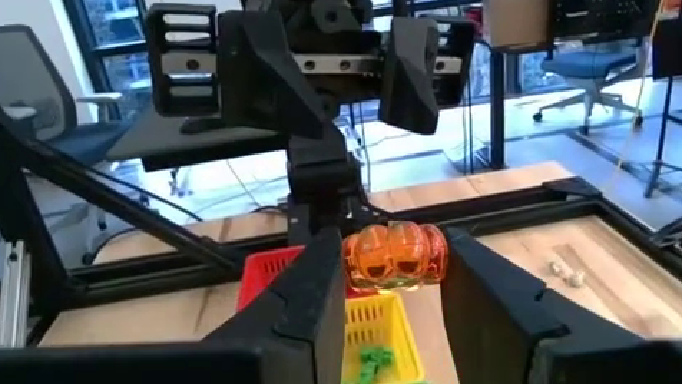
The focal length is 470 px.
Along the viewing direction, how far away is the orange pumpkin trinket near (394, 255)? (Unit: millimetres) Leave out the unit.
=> 96
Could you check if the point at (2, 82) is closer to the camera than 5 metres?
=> yes
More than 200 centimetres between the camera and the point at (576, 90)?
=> yes
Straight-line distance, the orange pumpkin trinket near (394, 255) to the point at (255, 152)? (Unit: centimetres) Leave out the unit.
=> 92.7
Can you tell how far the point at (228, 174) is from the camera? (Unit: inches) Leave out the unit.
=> 120.3
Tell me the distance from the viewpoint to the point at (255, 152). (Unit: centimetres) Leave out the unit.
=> 99.8
